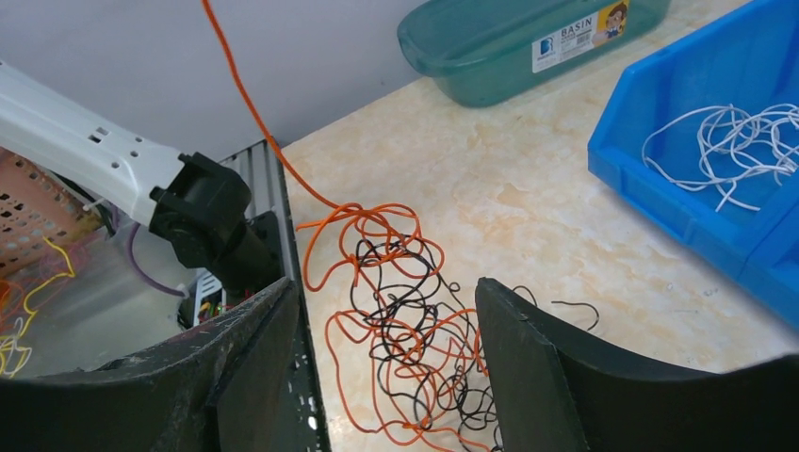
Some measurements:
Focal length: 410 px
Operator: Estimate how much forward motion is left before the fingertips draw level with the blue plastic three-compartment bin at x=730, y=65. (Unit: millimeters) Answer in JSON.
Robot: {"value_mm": 246}
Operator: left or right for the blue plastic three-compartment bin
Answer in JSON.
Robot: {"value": "right"}
